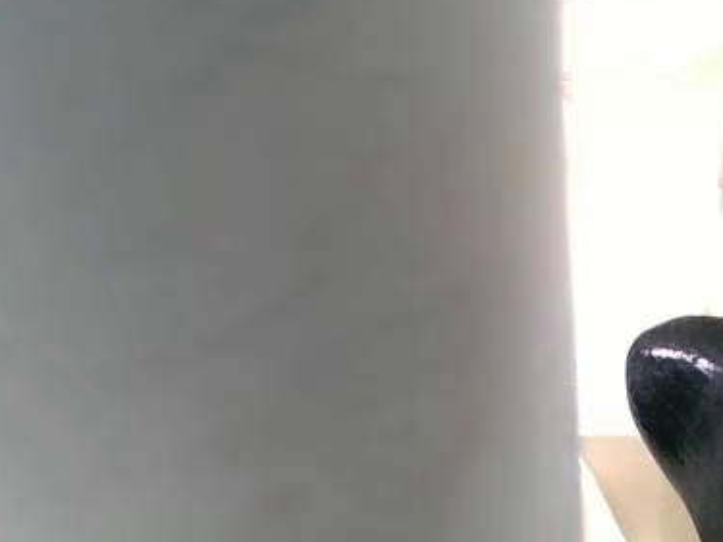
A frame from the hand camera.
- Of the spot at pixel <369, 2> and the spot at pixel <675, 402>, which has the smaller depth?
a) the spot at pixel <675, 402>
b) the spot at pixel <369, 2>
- b
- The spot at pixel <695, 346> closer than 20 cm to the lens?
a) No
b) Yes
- b
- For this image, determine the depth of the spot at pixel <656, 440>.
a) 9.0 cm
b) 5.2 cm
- a
